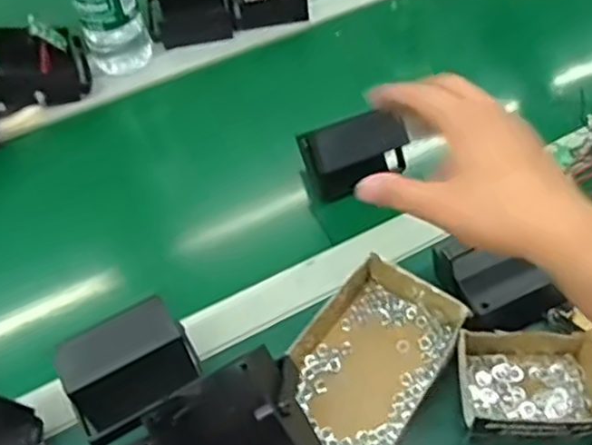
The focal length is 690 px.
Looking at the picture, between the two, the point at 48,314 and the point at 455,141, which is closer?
the point at 455,141

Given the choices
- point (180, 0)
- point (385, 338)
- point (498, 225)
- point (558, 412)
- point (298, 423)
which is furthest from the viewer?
point (180, 0)

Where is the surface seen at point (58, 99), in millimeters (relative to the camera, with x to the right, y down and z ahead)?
(-248, -129, 742)

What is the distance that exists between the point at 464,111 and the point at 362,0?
0.508 m

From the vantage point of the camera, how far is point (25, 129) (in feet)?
2.427

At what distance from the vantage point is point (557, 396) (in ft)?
1.700

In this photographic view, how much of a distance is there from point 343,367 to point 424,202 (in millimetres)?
189

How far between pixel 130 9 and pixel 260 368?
0.447 meters

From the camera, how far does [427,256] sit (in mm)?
586

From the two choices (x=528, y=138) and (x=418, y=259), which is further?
(x=418, y=259)

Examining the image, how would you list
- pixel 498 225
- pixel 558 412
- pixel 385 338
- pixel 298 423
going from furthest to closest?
pixel 385 338 > pixel 558 412 > pixel 298 423 > pixel 498 225

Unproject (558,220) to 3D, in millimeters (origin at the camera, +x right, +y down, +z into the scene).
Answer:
(148, -1, 380)

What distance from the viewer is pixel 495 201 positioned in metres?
0.397

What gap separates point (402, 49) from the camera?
3.088 feet

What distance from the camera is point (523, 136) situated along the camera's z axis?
1.333 feet

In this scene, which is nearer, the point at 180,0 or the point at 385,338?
the point at 385,338

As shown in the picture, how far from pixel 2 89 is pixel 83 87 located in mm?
78

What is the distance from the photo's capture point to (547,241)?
1.254ft

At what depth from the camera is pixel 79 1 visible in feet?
2.316

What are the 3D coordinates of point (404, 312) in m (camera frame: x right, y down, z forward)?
(0.092, 0.075, 0.574)

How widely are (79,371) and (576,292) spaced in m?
0.327

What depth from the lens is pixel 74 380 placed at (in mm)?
481

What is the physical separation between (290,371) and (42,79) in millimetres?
444
